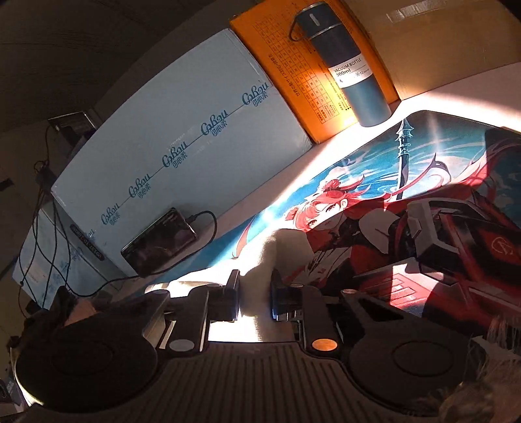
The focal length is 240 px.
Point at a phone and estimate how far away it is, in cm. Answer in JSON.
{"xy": [169, 235], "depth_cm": 41.6}
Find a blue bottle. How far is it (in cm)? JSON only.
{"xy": [319, 22], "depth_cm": 25.9}
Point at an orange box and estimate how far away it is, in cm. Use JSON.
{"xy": [295, 68], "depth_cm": 35.5}
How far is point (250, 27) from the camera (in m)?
0.32
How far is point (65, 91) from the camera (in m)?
2.27
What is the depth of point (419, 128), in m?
0.25
